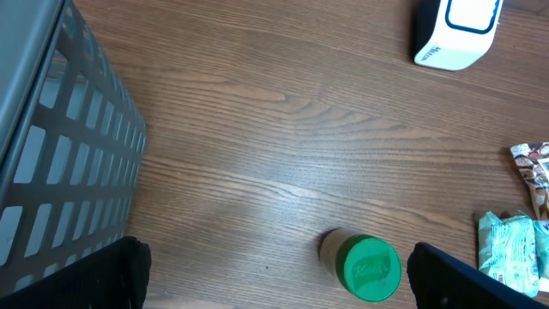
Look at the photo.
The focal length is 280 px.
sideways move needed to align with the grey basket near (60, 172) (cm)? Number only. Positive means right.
-11.5
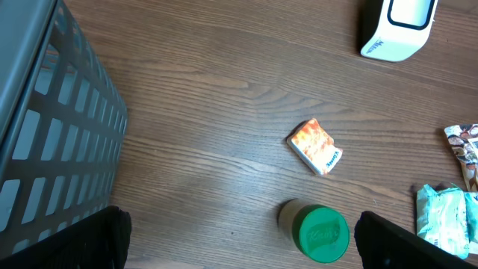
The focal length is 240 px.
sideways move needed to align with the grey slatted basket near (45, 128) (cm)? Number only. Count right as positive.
-11.1
